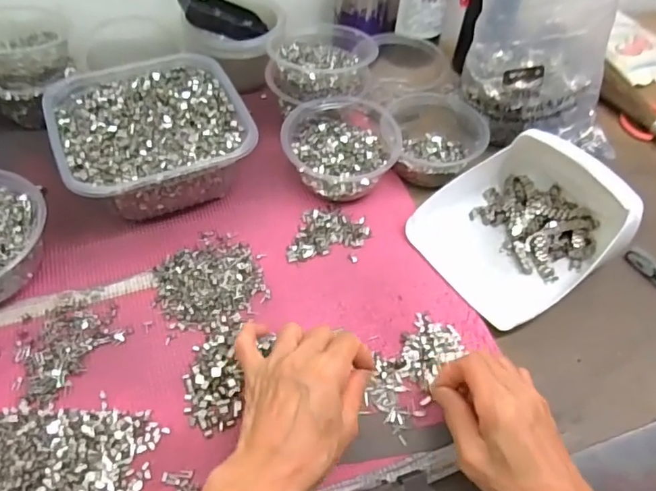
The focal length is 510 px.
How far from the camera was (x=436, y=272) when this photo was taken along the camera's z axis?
1.591ft

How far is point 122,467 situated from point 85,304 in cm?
14.7

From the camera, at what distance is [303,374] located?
1.082 feet

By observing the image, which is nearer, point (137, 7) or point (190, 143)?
point (190, 143)

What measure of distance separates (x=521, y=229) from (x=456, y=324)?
13.1 cm

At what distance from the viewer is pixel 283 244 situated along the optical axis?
49.8cm

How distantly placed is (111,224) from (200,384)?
0.198m

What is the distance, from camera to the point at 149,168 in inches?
18.05

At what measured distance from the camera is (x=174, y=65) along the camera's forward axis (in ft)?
1.807

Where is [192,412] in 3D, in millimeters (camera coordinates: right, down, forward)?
(-104, 128, 394)

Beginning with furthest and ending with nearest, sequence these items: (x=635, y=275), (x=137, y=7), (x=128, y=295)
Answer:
1. (x=137, y=7)
2. (x=635, y=275)
3. (x=128, y=295)

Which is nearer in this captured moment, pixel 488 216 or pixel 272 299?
pixel 272 299

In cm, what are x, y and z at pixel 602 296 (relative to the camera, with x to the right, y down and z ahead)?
(26.7, 4.9, 49.1)

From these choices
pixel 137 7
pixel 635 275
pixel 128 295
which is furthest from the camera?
pixel 137 7

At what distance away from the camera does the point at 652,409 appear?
1.387 feet

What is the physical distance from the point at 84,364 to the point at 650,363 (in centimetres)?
48.2

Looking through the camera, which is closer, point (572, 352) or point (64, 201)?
point (572, 352)

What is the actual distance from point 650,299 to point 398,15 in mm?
444

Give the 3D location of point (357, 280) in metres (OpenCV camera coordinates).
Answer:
(0.028, 0.032, 0.478)

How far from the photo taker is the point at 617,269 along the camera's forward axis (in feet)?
1.664

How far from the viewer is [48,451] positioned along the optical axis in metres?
0.364

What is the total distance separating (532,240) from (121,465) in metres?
0.409

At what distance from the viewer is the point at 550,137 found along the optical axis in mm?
491
